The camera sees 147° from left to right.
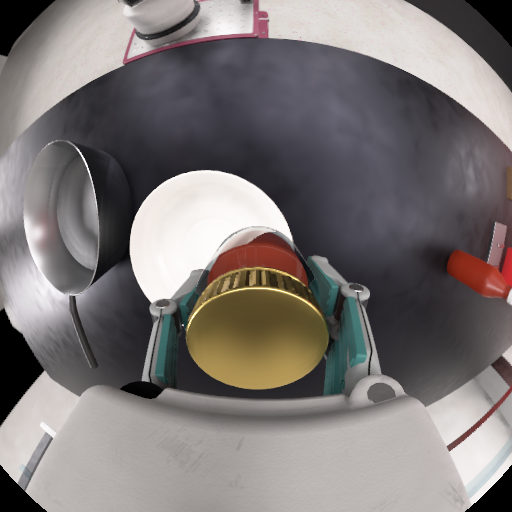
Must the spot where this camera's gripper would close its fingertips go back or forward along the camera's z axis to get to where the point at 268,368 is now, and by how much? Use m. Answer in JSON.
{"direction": "back", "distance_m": 0.051}

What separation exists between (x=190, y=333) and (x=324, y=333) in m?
0.053

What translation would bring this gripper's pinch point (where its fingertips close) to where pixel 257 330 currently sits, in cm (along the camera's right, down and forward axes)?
(0.0, 0.3, -5.8)

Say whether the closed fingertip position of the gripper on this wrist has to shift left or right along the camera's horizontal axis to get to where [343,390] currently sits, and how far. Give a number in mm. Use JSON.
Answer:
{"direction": "right", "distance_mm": 33}

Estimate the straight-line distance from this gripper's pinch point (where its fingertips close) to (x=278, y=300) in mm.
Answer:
63

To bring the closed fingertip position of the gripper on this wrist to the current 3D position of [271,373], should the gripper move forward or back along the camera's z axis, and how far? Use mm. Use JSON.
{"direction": "back", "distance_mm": 50}

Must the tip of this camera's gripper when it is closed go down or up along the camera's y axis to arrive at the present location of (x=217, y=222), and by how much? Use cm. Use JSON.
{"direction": "up", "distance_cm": 7.7}

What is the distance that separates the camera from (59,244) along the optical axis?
0.329 metres

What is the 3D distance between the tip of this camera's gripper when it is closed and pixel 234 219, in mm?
192

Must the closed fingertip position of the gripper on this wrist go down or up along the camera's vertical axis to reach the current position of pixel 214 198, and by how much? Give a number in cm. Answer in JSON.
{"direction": "up", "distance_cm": 10.9}

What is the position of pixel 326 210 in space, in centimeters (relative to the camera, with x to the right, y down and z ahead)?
(12.2, -7.9, 32.3)

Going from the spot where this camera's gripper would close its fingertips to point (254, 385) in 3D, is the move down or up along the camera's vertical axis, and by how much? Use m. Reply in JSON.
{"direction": "down", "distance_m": 0.038}

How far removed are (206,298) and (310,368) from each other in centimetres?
5.6

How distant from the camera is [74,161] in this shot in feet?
0.930

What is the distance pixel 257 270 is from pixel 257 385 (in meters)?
0.057

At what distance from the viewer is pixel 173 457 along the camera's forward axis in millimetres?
18

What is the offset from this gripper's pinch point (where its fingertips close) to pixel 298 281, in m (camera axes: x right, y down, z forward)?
(0.016, -0.014, -0.050)

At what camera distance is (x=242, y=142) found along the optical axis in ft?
0.953

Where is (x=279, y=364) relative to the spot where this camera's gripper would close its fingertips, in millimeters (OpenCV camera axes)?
(9, 22, -52)

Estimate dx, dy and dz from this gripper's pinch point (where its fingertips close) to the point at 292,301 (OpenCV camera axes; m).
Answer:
(0.012, -0.009, -0.062)
